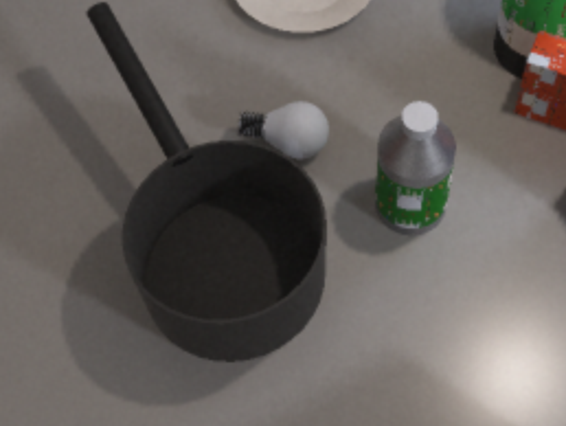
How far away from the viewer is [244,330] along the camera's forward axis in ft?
2.906

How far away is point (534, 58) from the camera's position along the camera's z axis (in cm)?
97.5

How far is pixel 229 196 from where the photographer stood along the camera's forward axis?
3.353 ft

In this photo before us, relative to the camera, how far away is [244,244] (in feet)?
3.273

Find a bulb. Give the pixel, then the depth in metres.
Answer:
[288,128], 0.999 metres

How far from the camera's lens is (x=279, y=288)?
976mm

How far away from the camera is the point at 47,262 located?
100.5 centimetres

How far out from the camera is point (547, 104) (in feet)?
3.333
